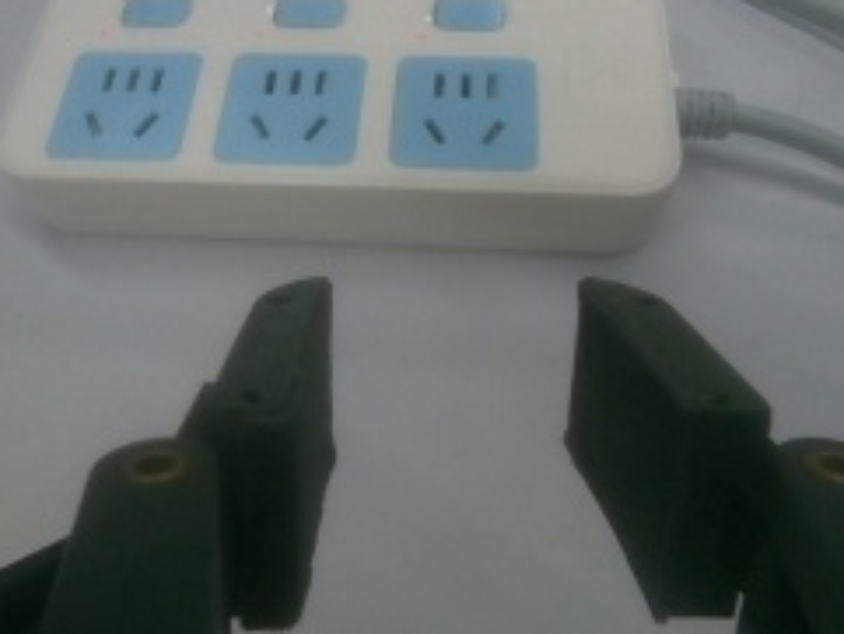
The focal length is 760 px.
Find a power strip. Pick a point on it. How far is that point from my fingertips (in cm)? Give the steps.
Where the fingertips would meet: pixel (447, 345), depth: about 11.2 cm
Power strip: pixel (358, 106), depth: about 18.5 cm
Forward = object depth - fingertip depth = 18.5 - 11.2 = 7.3 cm
Right of the fingertips: about -1.6 cm
Down from the fingertips: about -5.3 cm
Distance = sqrt(forward^2 + right^2 + down^2) = sqrt(7.3^2 + (-1.6)^2 + (-5.3)^2) = 9.2 cm
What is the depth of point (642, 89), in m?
0.184
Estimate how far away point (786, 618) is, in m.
0.064
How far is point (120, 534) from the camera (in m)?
0.062
